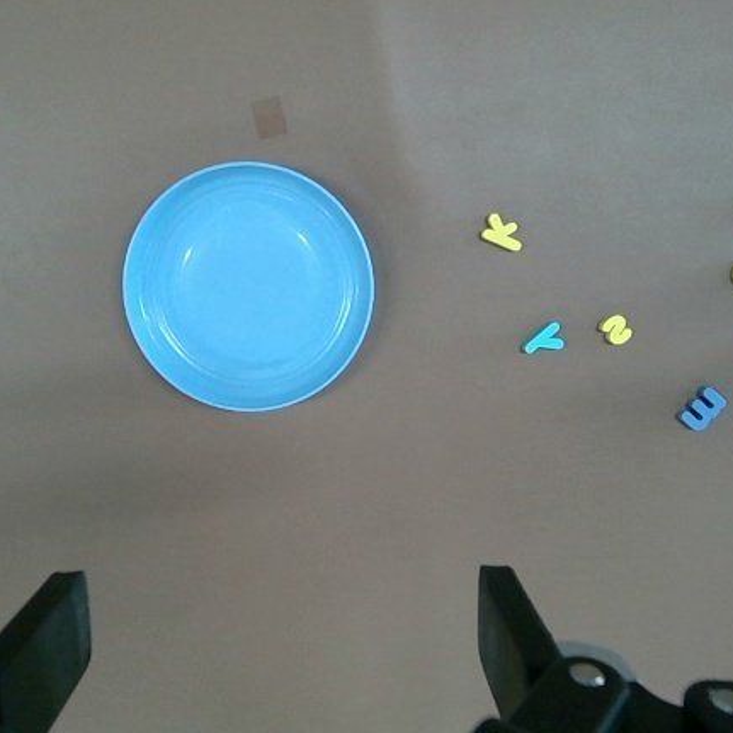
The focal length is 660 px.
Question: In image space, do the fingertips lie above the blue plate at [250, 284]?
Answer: No.

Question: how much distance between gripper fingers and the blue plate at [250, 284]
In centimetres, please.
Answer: 39 cm.

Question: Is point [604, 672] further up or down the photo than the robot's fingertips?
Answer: Down.

